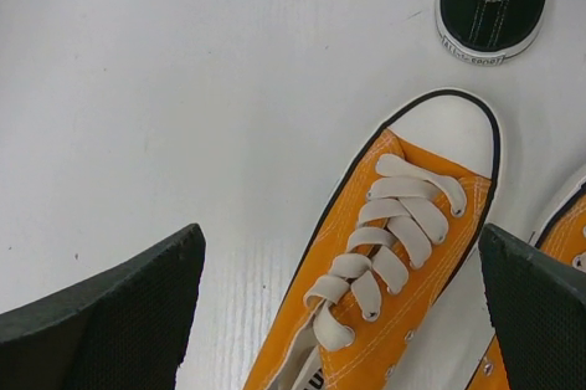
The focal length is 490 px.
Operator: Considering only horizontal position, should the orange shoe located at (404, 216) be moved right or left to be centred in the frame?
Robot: left
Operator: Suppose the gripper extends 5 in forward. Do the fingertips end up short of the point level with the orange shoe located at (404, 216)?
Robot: no
